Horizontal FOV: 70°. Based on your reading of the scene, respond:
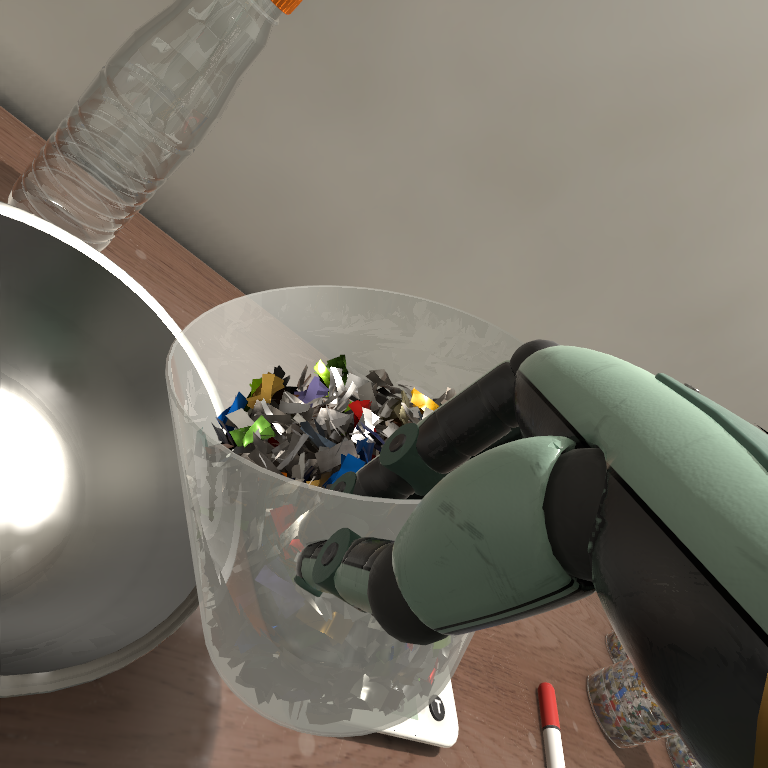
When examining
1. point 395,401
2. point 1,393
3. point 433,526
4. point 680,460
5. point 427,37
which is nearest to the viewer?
point 680,460

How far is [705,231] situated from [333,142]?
1.309ft

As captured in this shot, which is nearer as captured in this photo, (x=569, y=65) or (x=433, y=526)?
(x=433, y=526)

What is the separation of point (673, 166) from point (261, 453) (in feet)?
1.69

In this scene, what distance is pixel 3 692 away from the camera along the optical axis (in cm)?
16.9

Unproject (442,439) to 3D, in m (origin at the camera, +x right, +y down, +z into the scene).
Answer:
(0.014, 0.013, 0.127)

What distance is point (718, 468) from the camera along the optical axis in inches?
2.48

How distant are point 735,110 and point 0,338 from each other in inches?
23.57

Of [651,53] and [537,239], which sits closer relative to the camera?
[651,53]

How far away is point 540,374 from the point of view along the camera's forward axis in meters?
0.10

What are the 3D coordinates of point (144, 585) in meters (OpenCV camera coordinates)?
(-0.113, 0.095, 0.259)

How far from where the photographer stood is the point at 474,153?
49.8cm

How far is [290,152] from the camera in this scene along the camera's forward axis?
48.2 cm

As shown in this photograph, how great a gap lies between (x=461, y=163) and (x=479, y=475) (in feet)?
1.56

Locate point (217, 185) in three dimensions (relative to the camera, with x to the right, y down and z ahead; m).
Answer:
(-0.150, -0.179, 0.495)

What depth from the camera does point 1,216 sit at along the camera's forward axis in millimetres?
251

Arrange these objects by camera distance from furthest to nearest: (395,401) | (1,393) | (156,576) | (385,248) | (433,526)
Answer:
1. (385,248)
2. (1,393)
3. (156,576)
4. (395,401)
5. (433,526)

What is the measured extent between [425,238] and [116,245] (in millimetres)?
282

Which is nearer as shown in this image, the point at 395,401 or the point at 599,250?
the point at 395,401

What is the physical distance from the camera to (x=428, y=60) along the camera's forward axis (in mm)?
443

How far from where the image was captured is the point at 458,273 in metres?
0.58

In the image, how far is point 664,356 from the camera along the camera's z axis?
2.300ft

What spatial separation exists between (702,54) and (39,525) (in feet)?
1.93
